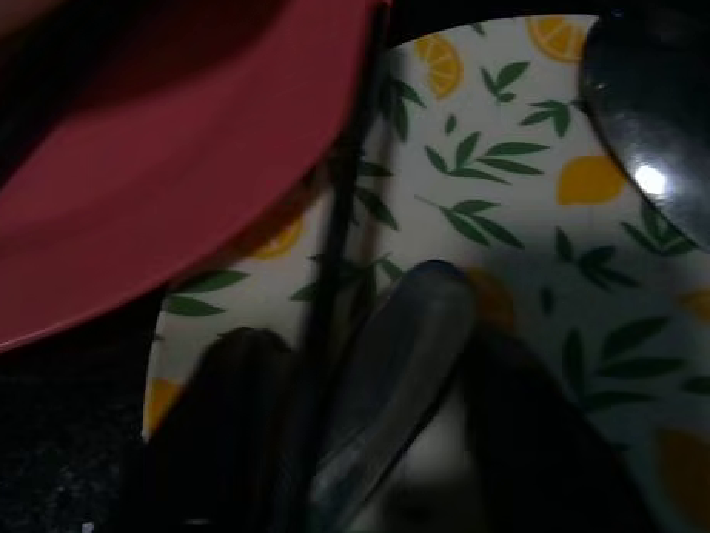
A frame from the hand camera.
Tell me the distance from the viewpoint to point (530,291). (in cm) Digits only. 12.9
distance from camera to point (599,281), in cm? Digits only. 13.1
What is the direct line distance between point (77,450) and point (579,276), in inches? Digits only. 4.1
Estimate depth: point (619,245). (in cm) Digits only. 13.5
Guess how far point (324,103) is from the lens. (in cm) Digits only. 13.6
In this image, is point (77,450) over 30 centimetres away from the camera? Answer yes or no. no
